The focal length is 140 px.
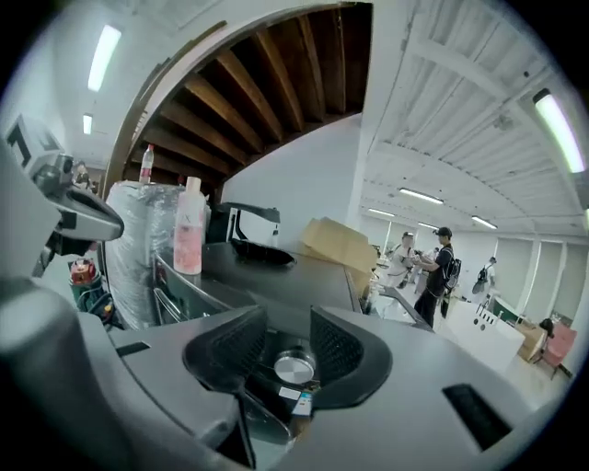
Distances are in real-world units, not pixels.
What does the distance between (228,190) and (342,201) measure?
1.50 meters

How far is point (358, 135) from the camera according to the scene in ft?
4.50

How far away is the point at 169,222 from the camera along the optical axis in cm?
57.0

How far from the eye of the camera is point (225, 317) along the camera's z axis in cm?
7.8

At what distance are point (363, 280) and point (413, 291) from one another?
4.22 meters

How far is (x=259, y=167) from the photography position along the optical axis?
1.64 m

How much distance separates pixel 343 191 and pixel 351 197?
105 millimetres

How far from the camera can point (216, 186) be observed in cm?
178.4

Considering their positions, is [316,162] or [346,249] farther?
[316,162]

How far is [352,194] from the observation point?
1481mm

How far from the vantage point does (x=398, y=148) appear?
168.7 centimetres

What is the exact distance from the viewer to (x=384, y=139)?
1.68m

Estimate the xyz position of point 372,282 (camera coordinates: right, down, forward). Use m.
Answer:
(0.585, 0.352, 0.911)

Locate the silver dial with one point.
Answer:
(294, 369)

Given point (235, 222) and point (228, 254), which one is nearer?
point (228, 254)

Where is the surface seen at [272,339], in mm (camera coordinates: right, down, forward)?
(-31, 165, 187)

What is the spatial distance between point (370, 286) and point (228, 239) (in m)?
1.25

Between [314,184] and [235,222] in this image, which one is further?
[314,184]
